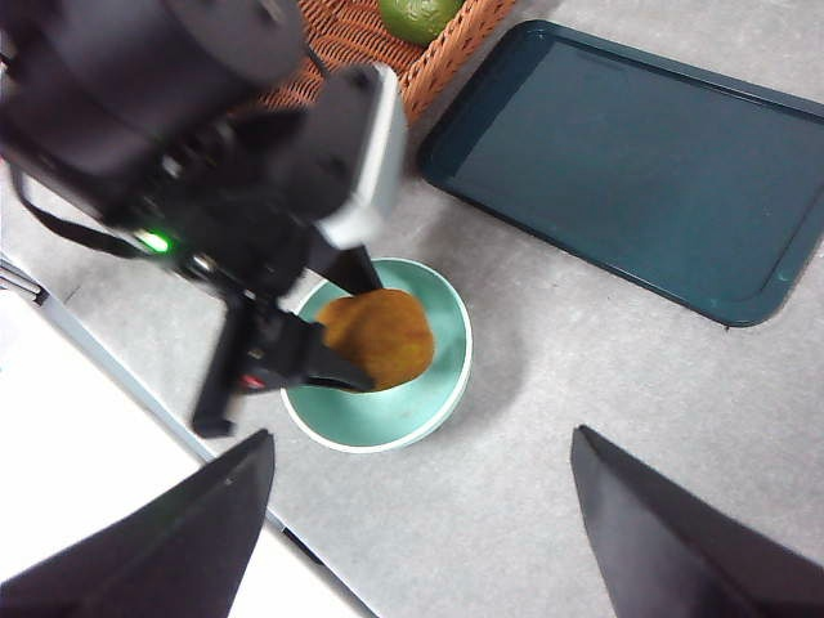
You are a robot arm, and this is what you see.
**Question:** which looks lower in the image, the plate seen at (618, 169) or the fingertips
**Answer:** The fingertips

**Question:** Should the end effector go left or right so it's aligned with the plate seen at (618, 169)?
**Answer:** Right

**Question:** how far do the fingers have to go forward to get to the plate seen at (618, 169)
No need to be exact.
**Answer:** About 12 in

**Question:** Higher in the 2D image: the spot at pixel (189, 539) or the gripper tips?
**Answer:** The gripper tips

